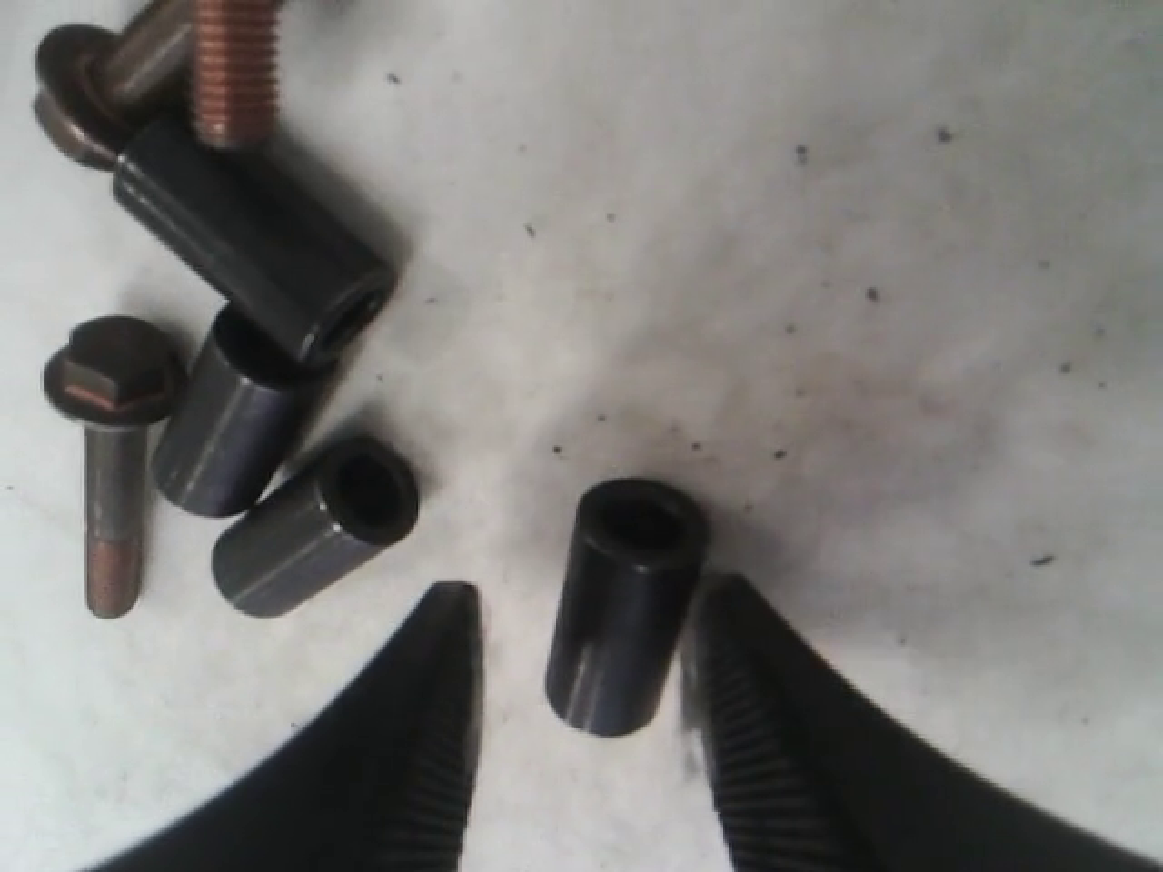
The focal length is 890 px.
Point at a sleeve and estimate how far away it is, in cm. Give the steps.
Pixel: (622, 605)
Edge pixels: (601, 736), (652, 480)
Apparent size = √((652 - 601)² + (736 - 480)²) = 261 px
True size ≈ 3.7 cm
Distance = focal length × true size / apparent size = 890 × 3.7 / 261 = 12.6 cm
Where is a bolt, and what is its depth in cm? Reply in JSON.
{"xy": [109, 456], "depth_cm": 15.3}
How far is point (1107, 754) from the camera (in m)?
0.115
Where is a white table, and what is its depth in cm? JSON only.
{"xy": [909, 327], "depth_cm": 10.1}
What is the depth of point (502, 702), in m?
0.157
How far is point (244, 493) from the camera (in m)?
0.139
